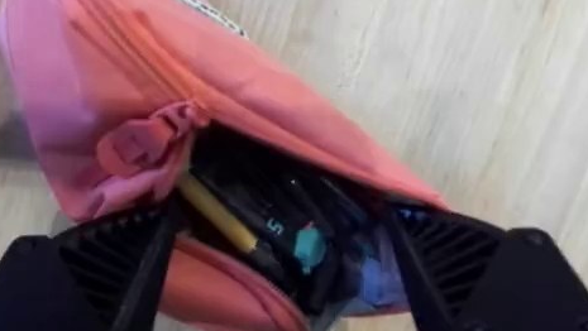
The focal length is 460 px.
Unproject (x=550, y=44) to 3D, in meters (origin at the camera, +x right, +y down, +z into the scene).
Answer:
(0.160, -0.076, 0.298)

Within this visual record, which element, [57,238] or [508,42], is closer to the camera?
[57,238]

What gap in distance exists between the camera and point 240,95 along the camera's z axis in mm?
171

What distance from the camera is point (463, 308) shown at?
140 mm

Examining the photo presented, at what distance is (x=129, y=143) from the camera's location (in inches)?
6.82

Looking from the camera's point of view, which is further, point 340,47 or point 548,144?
point 548,144

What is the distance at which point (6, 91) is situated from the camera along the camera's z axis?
0.21 metres

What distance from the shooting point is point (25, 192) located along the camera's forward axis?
0.723 feet

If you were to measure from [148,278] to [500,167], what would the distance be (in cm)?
23.4

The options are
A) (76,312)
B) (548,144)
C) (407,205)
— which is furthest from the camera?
(548,144)

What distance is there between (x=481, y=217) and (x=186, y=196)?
7.67 inches

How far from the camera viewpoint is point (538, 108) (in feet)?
0.99

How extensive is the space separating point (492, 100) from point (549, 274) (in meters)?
0.17

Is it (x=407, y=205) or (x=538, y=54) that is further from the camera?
(x=538, y=54)

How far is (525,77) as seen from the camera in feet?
0.97

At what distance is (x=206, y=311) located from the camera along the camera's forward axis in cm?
18.8

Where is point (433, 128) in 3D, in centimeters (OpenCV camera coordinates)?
(8.3, -2.2, 28.2)

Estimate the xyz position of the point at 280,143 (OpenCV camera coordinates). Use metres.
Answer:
(-0.005, -0.008, 0.174)

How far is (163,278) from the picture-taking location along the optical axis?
0.569ft

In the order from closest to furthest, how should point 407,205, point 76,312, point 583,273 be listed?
point 76,312 → point 407,205 → point 583,273

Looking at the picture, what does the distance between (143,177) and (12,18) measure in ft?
0.27

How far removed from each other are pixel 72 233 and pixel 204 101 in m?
0.07

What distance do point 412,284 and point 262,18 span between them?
0.500 feet
